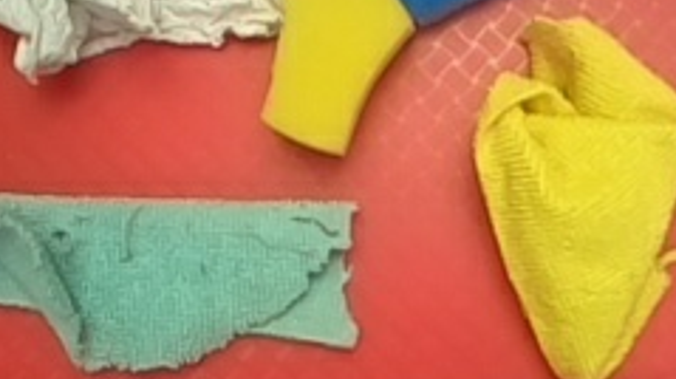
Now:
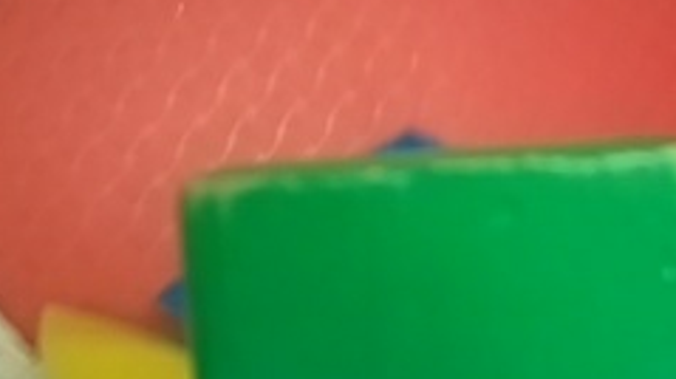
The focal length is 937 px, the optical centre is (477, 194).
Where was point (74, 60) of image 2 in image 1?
out of view
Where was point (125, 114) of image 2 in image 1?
out of view
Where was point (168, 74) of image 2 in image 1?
out of view
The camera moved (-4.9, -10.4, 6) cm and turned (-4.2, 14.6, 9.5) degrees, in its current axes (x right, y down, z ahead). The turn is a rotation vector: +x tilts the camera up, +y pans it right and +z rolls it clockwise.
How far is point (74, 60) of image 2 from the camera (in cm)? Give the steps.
In image 1: out of view, so can't triangulate
Depth ≈ 20.8 cm
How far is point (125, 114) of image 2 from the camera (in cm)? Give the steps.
In image 1: out of view, so can't triangulate
Depth ≈ 21.1 cm
